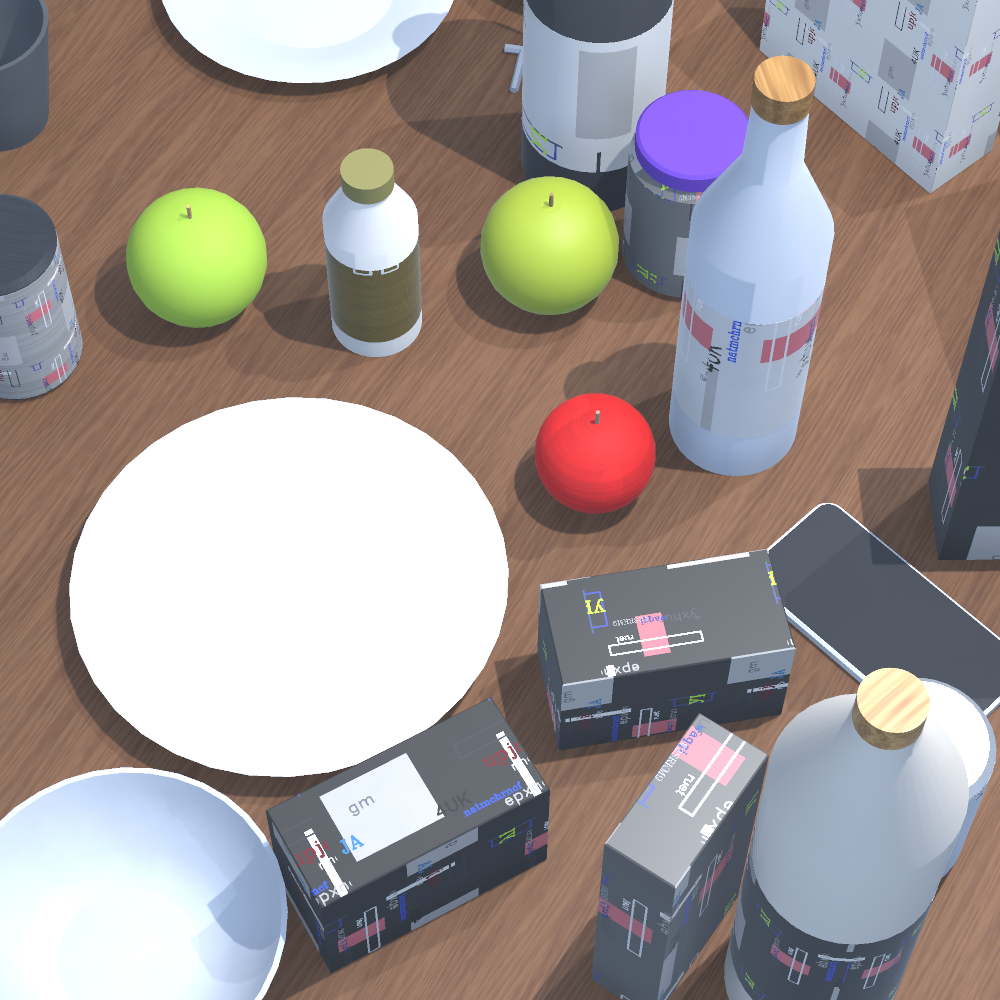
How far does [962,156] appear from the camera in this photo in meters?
1.526

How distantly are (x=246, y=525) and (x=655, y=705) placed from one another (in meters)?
0.267

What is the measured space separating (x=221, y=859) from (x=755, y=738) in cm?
29.8

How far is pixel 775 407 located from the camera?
1.366 m

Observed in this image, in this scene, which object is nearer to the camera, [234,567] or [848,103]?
[234,567]

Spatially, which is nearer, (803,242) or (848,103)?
(803,242)

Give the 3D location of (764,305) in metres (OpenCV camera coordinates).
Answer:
(0.140, -0.103, 1.278)

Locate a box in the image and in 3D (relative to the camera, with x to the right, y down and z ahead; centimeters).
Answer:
(663, 648), at (8.6, 7.8, 127.1)

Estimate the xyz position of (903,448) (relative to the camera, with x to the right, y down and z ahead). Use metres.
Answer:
(0.238, -0.030, 1.430)

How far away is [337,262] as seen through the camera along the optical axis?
1.397 m

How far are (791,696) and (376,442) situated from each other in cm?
28.3

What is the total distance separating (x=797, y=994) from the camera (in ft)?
3.822

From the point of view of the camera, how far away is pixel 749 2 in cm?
162.0

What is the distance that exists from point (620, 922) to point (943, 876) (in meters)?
0.209

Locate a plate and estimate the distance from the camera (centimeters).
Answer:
(288, 586), 137.4 centimeters

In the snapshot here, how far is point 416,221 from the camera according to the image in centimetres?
139.2

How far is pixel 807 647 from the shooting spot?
4.459 ft

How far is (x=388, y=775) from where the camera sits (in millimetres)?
1219

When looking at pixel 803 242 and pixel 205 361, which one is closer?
pixel 803 242
